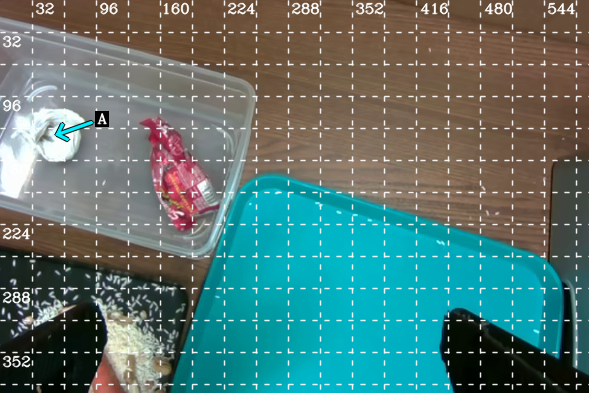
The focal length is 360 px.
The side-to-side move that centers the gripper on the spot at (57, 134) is 25.4 centimetres left.
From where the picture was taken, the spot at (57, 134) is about 41.0 centimetres away.
